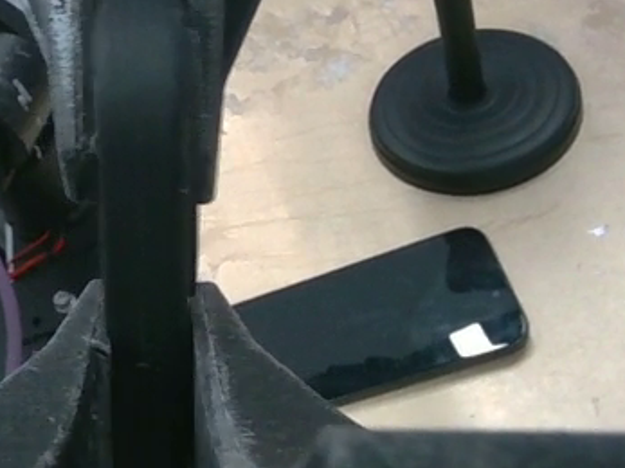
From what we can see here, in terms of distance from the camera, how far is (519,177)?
16.93 inches

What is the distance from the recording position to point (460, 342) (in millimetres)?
381

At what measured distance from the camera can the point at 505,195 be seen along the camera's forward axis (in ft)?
1.42

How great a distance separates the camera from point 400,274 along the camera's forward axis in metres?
0.41

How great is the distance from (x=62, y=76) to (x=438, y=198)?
0.34 m

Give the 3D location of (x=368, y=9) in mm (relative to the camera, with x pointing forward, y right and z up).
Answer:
(541, 35, 152)

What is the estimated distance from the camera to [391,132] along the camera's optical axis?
17.87 inches

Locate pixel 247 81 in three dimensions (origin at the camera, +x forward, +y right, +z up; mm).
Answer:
(532, -45, 104)

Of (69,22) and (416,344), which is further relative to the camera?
(416,344)

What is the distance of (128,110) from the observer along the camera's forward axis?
0.10 meters

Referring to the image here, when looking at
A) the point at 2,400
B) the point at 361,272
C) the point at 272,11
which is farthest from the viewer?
the point at 272,11

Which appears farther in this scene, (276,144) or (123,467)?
(276,144)

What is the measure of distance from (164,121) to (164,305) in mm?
26

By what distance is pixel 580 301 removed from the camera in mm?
390

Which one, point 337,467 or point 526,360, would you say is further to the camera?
point 526,360

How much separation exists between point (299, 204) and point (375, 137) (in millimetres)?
57

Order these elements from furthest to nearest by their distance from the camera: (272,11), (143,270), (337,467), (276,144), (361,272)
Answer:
(272,11) > (276,144) > (361,272) > (143,270) > (337,467)

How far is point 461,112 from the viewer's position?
0.45 m

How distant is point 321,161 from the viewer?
18.76 inches

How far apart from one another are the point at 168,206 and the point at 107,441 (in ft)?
0.11

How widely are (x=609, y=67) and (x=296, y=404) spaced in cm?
42.2

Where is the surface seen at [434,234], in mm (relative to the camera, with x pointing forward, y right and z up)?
(416, 60, 0)

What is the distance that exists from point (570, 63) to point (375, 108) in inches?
4.31
